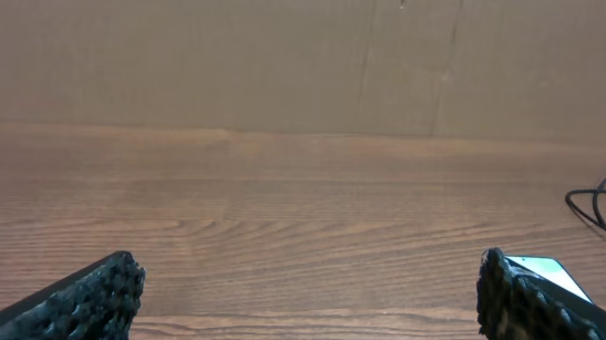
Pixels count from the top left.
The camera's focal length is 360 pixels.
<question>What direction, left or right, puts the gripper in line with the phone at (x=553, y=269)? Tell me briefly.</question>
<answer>Right, as far as I can tell.</answer>
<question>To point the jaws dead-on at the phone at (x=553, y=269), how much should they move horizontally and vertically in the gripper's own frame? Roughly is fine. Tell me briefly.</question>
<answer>The gripper should go 10in to the right and 8in down.</answer>
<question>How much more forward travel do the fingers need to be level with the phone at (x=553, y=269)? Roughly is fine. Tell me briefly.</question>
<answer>About 8in along the axis.</answer>
